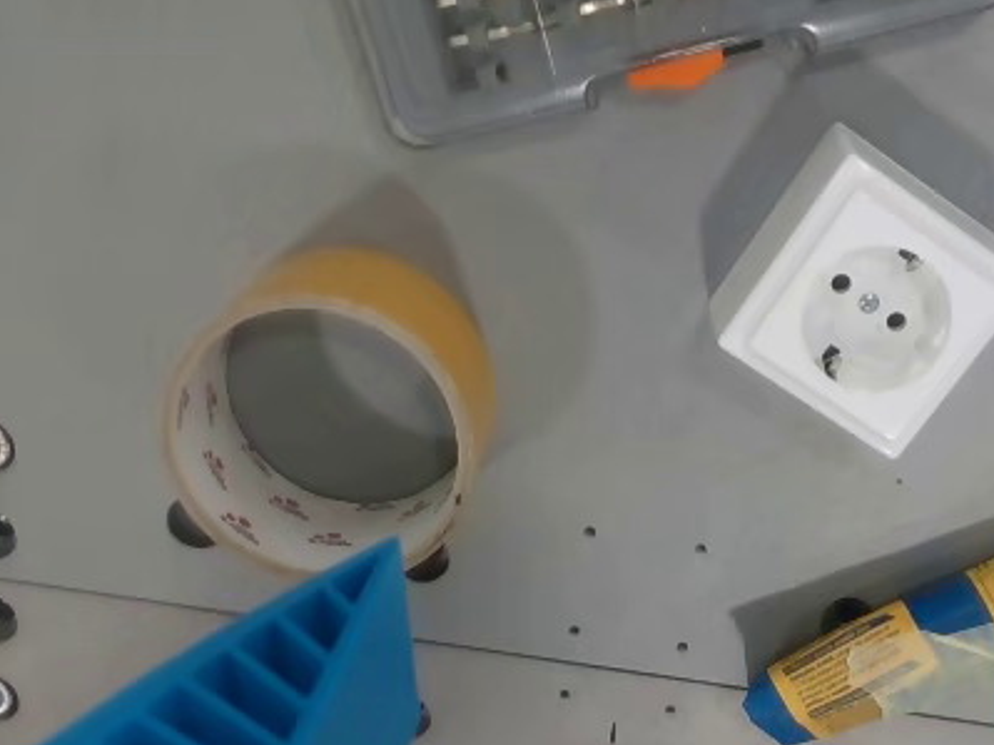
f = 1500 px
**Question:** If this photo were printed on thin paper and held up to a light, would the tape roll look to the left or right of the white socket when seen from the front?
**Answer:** left

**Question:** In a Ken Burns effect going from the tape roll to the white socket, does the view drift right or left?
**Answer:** right

